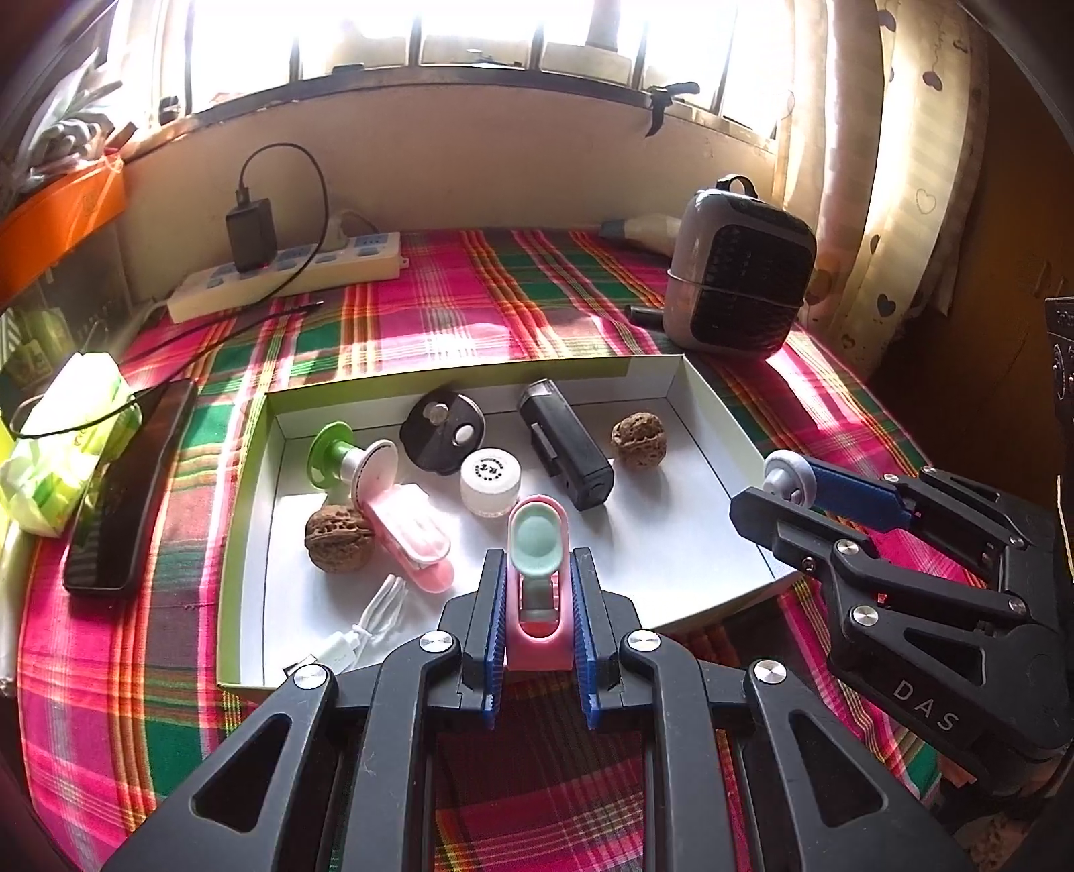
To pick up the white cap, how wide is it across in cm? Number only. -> 2.6
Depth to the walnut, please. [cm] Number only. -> 14.4
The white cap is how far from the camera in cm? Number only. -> 17.7
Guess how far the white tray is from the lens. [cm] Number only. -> 22.4
